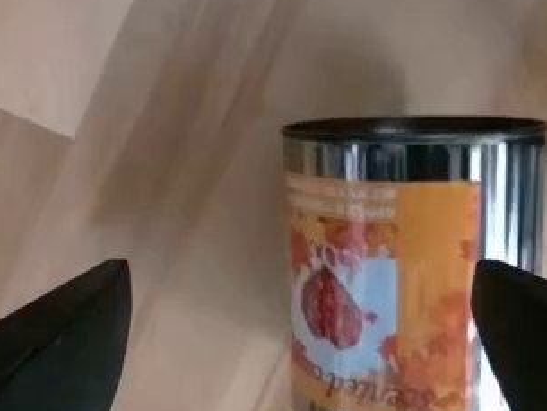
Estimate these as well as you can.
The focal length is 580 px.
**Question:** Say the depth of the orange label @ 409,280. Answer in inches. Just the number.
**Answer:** 5.9

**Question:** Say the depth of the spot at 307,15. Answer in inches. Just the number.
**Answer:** 8.1

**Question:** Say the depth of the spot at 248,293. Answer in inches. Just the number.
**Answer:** 8.8

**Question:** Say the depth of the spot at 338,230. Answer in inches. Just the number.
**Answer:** 6.0

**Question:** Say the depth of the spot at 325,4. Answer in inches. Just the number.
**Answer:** 8.1

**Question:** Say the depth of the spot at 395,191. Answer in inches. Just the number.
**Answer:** 5.7

